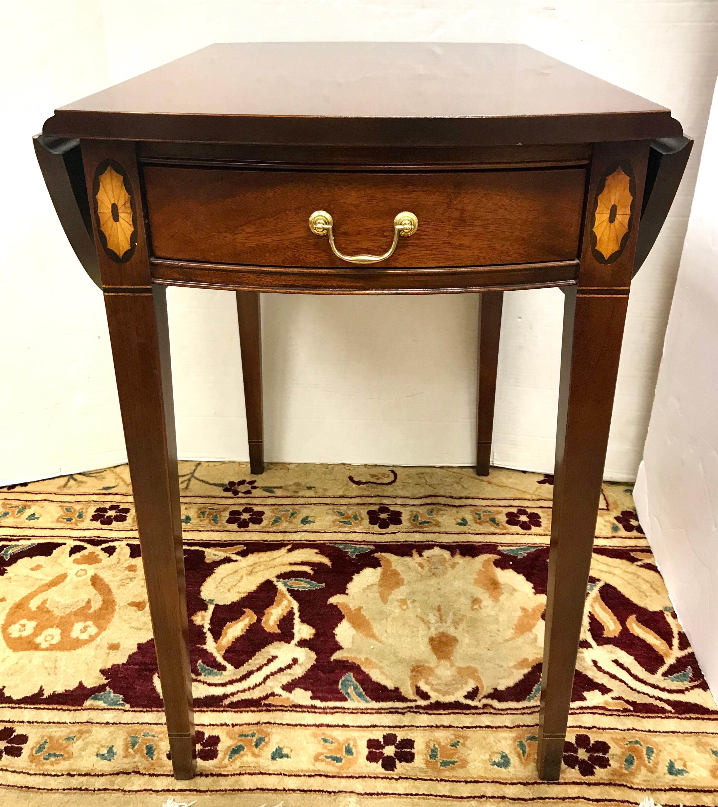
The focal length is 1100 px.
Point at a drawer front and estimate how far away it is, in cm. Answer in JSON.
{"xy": [363, 215], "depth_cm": 97.2}
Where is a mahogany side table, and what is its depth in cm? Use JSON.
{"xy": [312, 229], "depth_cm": 97.3}
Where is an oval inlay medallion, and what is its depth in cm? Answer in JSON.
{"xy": [115, 211], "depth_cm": 98.1}
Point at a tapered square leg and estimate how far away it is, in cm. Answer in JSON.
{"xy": [157, 496], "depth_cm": 109.1}
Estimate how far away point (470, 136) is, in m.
0.924
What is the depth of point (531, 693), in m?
1.319
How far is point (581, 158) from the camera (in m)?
0.956
